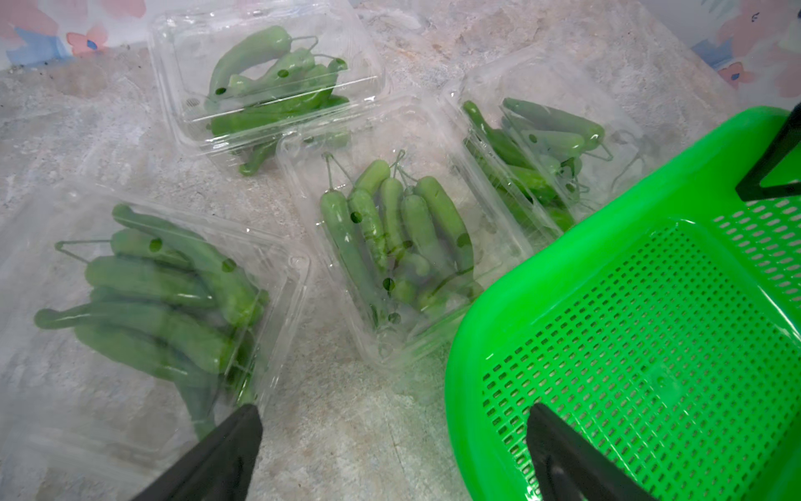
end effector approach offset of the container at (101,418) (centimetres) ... 5.6
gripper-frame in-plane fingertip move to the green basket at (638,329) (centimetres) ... right by 20.6, down by 7.1
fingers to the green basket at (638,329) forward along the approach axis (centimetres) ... 12.2
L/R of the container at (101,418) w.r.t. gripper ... left
